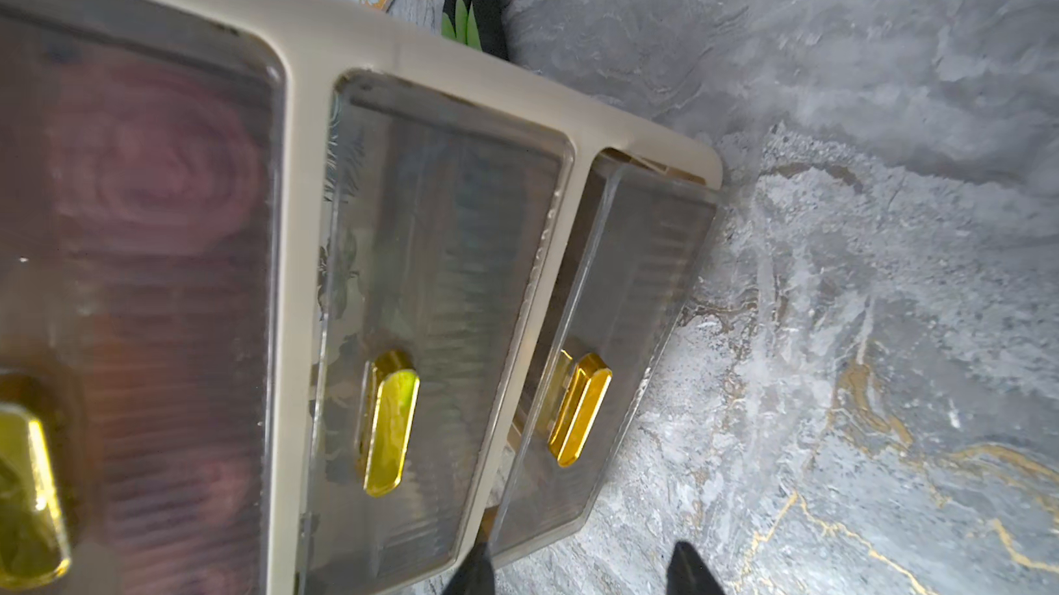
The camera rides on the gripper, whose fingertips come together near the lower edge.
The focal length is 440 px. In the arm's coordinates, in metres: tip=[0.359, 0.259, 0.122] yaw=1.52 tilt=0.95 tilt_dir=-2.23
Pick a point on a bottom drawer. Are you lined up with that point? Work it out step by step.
Bottom drawer: at (620, 343)
Where the gripper would land if it went straight down: (804, 466)
Error right in the image ≈ -0.058 m
Error up in the image ≈ 0.044 m
Image right, in the arm's axes = (cos(yaw), sin(yaw)) = (cos(1.52), sin(1.52)) = (0.051, 0.999)
Image up, in the arm's axes = (-sin(yaw), cos(yaw)) = (-0.999, 0.051)
Move = error right × image right + error up × image up = -0.058 × (0.051, 0.999) + 0.044 × (-0.999, 0.051) = (-0.047, -0.056) m
Goal = tip + move = (0.359, 0.259) + (-0.047, -0.056) = (0.312, 0.203) m
Distance to move = √((-0.047)² + (-0.056)²) = 0.073 m
Lined up (within 0.02 m)? 0.073 ≥ 0.02, so no
